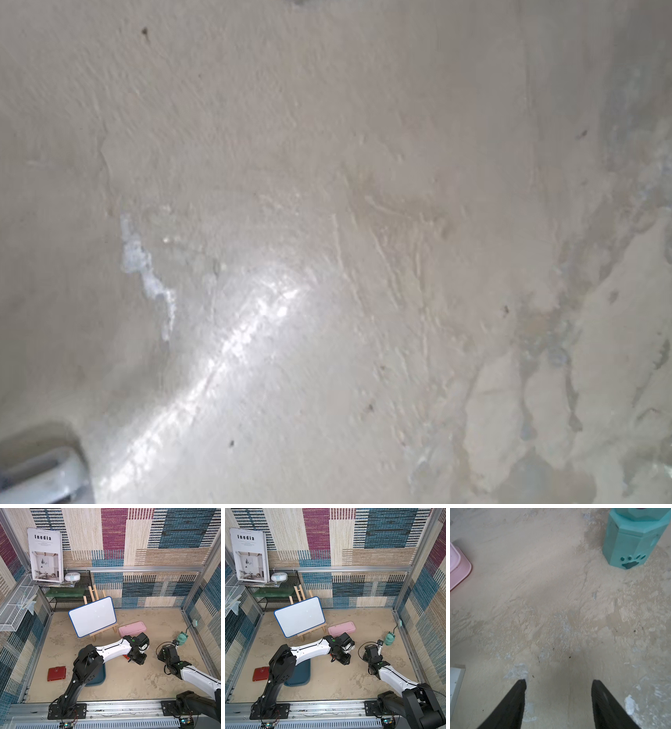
distance from the point at (435, 481) to the rough beige tabletop @ (217, 343) - 88 mm
deeper object, the point at (435, 481) vs the point at (246, 196) - the point at (435, 481)
the point at (234, 154) vs the point at (311, 430) closest - the point at (234, 154)
distance from camera to the rough beige tabletop @ (217, 343) - 125 mm
depth of the point at (411, 457) - 164 mm
the point at (311, 430)–the point at (234, 154) distance - 73 mm
the point at (106, 96) range from camera - 104 mm
camera-to-point at (386, 78) distance - 139 mm
